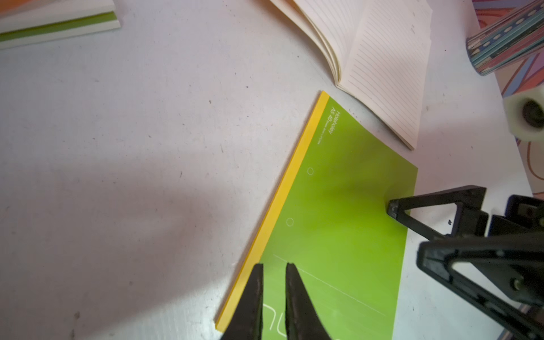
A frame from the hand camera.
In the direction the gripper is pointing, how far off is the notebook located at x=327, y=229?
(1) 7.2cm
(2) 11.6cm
(1)
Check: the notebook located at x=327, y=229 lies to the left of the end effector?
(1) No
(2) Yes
(1)
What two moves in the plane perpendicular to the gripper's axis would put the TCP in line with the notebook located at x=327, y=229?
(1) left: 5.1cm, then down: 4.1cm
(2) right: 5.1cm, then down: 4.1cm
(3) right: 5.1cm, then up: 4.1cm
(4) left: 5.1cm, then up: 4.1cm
(2)
